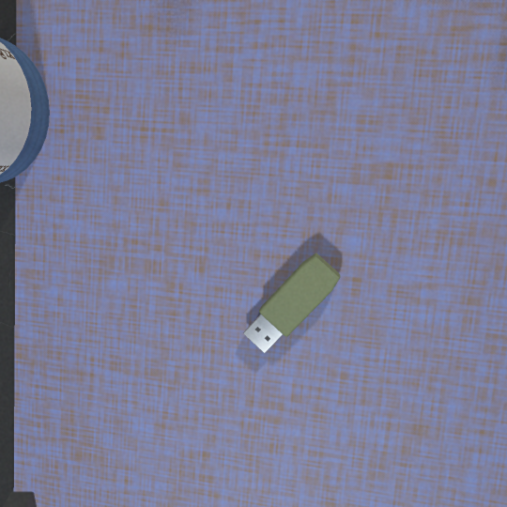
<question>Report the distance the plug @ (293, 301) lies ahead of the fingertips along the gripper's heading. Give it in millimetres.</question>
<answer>Still 109 mm.</answer>
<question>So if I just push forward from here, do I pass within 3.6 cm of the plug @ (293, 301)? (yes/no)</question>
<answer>Yes.</answer>
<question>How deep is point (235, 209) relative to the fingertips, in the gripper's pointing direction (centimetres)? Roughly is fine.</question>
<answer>13 cm or so.</answer>
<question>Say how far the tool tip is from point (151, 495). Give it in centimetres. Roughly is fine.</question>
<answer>Looks like 16 cm.</answer>
